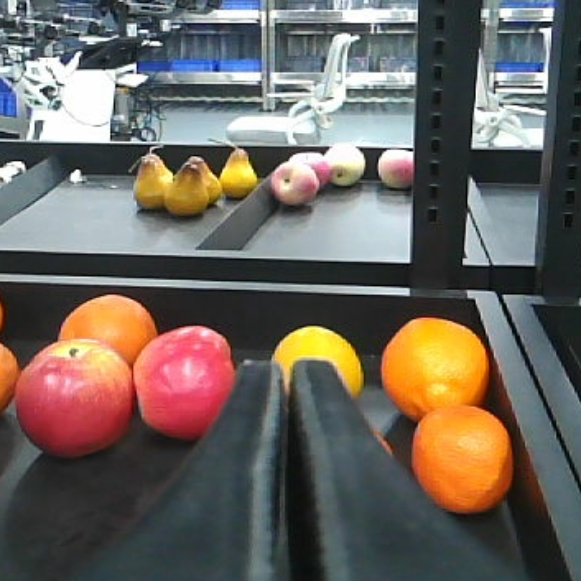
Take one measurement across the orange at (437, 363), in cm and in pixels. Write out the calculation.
True size ~ 9.2 cm
Opposite edges: (382, 377), (486, 351)
Size in the image = sqrt((486 - 382)**2 + (377 - 351)**2) = 107 px
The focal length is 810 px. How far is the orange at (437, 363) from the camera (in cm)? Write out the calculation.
Depth = focal length * true size / size in the image = 810 * 9.2 / 107 = 69.6 cm
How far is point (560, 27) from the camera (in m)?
0.773
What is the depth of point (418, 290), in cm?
85.7
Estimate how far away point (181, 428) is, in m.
0.660
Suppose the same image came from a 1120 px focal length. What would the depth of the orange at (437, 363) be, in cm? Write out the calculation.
Depth = focal length * true size / size in the image = 1120 * 9.2 / 107 = 96.3 cm
